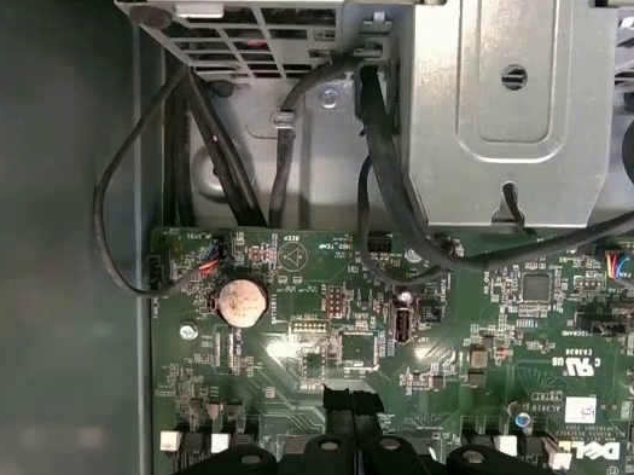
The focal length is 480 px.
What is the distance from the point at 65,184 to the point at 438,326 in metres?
0.150

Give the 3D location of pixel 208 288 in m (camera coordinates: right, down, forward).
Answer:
(-0.046, 0.022, 0.205)

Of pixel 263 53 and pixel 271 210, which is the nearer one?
pixel 263 53

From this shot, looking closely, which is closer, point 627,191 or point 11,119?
point 11,119

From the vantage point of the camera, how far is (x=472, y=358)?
0.662 ft

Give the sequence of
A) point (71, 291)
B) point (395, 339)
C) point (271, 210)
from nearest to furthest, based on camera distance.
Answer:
point (71, 291), point (395, 339), point (271, 210)

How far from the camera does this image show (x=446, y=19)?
0.366 feet

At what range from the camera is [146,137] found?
0.196m

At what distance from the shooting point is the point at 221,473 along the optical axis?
0.332ft

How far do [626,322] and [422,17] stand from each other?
6.43 inches

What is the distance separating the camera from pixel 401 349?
205 millimetres

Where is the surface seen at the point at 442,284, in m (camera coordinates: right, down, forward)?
(0.053, 0.020, 0.201)

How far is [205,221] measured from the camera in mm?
219

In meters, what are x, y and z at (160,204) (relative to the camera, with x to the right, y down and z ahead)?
(-0.069, -0.014, 0.211)

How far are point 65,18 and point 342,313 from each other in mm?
143

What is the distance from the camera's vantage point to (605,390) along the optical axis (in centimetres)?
20.4

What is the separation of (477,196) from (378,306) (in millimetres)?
97

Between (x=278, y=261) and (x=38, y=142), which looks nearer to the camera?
(x=38, y=142)

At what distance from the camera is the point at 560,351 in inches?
7.98

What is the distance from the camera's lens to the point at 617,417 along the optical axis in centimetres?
20.5

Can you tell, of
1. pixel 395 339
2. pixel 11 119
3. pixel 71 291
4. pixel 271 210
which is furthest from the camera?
pixel 271 210

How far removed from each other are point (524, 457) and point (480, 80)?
0.157m

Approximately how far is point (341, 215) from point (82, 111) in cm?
11.1
